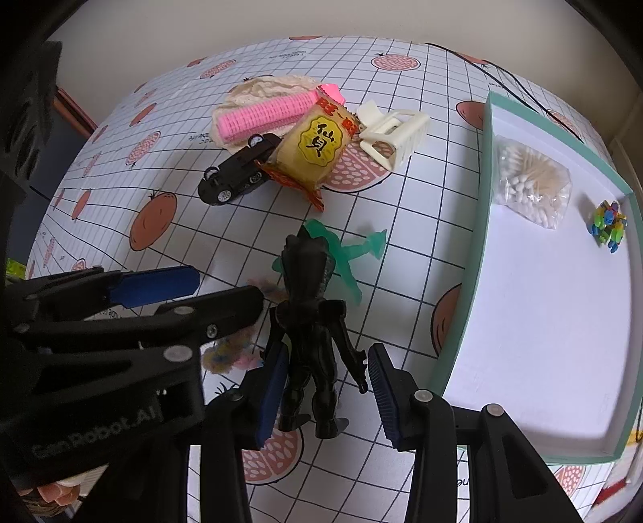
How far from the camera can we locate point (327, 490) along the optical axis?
114 millimetres

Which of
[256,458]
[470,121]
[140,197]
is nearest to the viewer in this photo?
[256,458]

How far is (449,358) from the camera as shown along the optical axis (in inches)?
4.16

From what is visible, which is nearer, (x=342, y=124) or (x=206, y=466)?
(x=206, y=466)

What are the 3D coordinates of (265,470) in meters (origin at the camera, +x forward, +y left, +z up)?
(0.122, 0.039, -0.120)

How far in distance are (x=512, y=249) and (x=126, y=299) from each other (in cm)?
23.7

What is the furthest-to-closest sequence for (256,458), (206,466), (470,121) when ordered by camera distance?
(470,121)
(256,458)
(206,466)

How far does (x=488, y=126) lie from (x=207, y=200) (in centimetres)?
23.4

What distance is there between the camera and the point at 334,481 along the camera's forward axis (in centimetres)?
11.5

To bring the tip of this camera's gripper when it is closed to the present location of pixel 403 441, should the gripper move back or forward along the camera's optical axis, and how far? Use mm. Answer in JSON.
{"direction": "back", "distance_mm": 68}

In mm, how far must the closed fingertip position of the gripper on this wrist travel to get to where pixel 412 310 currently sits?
54

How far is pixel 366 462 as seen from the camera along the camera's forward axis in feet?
0.38

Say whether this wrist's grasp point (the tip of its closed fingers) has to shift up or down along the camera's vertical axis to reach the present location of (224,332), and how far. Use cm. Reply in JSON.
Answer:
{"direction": "up", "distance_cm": 1.8}

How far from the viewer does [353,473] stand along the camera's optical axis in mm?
116

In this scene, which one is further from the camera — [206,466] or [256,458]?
[256,458]

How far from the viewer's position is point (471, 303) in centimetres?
10.4

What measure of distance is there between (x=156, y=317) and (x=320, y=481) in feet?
0.44

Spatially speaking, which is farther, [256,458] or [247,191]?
[247,191]

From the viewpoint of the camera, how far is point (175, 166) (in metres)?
0.21

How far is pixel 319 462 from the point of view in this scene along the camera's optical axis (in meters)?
0.12

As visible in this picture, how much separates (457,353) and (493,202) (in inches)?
4.31

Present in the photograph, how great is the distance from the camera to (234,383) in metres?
0.14

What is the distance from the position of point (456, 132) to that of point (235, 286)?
0.23 m

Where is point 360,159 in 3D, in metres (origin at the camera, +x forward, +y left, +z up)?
(0.174, -0.027, 0.096)

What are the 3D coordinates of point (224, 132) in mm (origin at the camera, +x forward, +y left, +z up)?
(144, 73, 110)

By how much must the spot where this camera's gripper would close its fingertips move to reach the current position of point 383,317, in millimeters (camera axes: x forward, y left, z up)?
(11, -32, 17)

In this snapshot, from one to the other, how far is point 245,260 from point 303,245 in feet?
0.20
